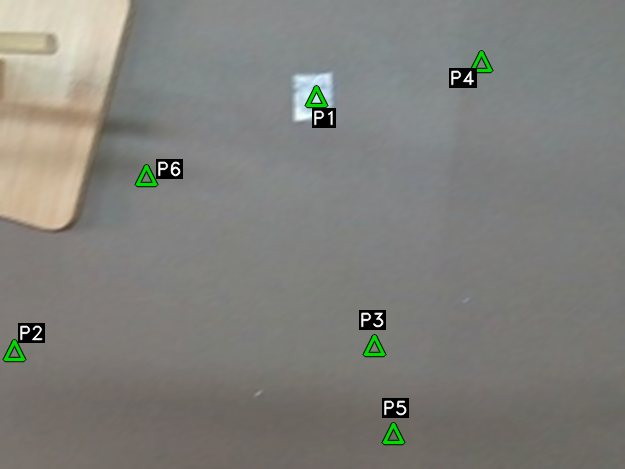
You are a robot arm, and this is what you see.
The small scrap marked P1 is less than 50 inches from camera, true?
yes

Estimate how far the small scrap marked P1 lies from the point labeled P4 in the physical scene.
4.2 inches

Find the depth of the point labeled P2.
22.1 inches

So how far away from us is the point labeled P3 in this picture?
22.3 inches

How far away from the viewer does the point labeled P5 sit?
22.3 inches

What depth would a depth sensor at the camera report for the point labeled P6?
22.1 inches

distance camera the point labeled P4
22.2 inches

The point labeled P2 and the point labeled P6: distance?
5.6 inches

